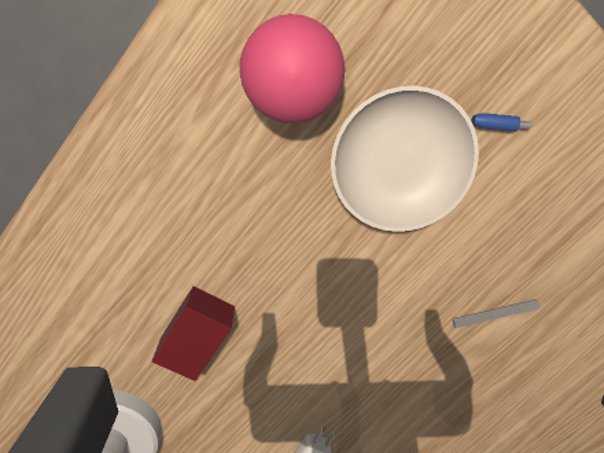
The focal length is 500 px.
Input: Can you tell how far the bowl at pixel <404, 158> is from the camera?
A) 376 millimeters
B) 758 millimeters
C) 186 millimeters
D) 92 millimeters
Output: A) 376 millimeters
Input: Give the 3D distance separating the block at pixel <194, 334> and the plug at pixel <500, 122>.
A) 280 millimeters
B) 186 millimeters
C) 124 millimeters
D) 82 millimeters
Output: A) 280 millimeters
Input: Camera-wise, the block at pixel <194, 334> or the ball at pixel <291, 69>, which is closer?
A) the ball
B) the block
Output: A) the ball
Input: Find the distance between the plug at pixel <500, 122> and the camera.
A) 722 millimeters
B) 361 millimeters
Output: B) 361 millimeters
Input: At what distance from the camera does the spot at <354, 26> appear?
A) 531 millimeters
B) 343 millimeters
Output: B) 343 millimeters
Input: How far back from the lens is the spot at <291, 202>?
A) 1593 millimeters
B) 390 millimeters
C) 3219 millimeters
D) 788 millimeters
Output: B) 390 millimeters
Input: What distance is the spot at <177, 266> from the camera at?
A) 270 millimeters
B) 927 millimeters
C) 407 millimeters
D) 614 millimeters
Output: C) 407 millimeters
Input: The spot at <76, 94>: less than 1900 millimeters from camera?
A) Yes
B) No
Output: A) Yes
